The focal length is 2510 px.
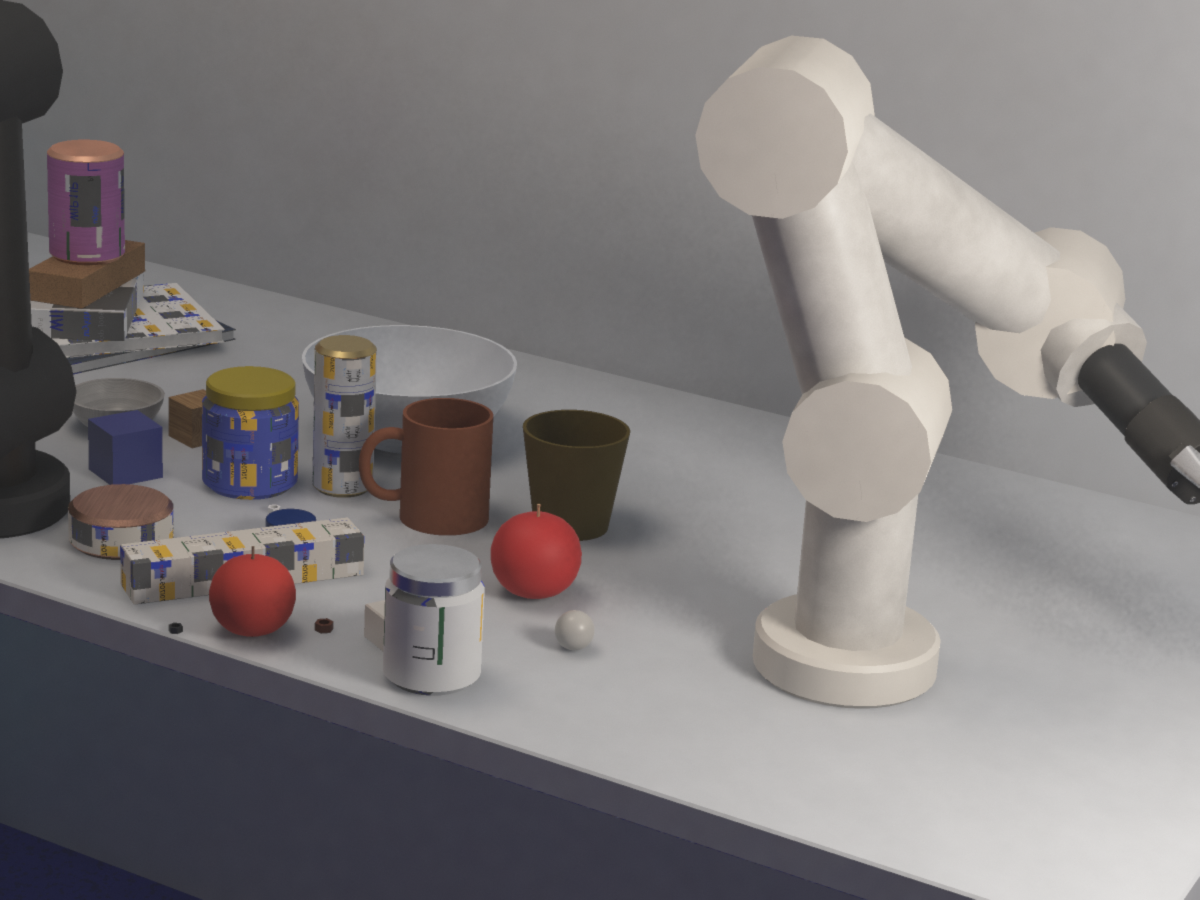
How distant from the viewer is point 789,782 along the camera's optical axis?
1.746 meters

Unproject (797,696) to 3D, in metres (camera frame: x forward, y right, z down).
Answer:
(1.868, 0.147, 0.184)

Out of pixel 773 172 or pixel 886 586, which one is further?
pixel 886 586

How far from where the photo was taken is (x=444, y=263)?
2.585 metres

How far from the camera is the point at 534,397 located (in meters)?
2.445

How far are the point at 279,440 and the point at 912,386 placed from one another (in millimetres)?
609

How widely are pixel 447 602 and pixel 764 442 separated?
629mm

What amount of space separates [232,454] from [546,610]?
13.24 inches

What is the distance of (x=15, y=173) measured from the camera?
1993 mm

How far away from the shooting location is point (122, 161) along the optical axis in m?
2.462

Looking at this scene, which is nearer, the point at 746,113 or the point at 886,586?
the point at 746,113

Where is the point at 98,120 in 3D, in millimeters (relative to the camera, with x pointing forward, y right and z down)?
(2759, -552, -363)

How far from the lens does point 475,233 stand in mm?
2555

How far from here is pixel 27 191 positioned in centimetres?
284.1

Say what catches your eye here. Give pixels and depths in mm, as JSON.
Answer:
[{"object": "bowl", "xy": [116, 398], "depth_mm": 2329}, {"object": "cup", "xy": [575, 466], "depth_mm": 2084}]

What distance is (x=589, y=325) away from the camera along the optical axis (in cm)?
251.9

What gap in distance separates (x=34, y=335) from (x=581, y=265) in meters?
0.621
